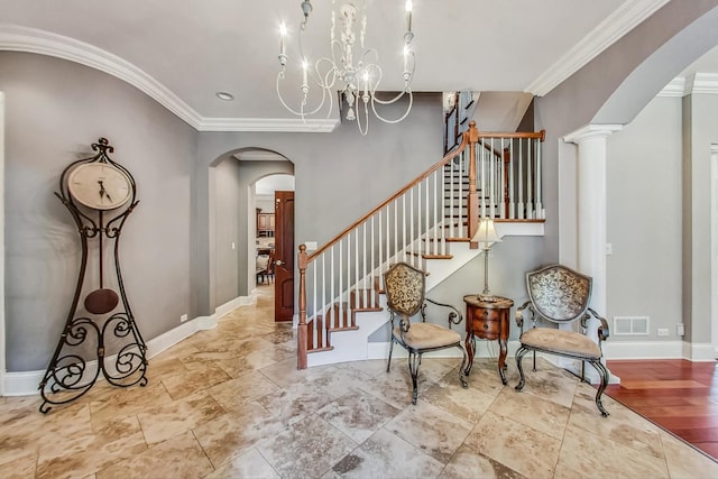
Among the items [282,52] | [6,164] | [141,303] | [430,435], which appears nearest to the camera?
[282,52]

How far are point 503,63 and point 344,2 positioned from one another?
1716mm

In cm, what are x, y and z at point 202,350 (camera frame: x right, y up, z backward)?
(-191, -135, -329)

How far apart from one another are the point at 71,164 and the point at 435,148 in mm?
4258

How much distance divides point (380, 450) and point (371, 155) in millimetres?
3572

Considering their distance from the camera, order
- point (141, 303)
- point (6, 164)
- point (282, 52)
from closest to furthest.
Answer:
point (282, 52) → point (6, 164) → point (141, 303)

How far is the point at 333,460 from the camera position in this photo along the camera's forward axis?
1653 millimetres

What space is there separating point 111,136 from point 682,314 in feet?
20.8

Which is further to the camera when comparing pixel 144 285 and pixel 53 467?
pixel 144 285

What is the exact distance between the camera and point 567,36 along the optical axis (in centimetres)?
234

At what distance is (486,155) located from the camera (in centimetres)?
445

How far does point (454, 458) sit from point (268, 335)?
111 inches

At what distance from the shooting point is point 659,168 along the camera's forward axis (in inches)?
118

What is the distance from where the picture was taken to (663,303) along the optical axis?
3.00 metres

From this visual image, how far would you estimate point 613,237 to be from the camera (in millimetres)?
3020

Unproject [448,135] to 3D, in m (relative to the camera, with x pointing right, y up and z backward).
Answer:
(1.51, 1.76, -4.55)

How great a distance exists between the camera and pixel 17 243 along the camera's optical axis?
2291mm

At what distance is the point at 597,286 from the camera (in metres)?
2.53

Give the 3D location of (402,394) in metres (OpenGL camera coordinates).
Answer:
(0.38, -1.35, -2.36)

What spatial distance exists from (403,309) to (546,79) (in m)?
2.91

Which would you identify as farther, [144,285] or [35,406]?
[144,285]

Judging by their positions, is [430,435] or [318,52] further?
[318,52]

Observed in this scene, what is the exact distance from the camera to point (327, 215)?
13.4 feet
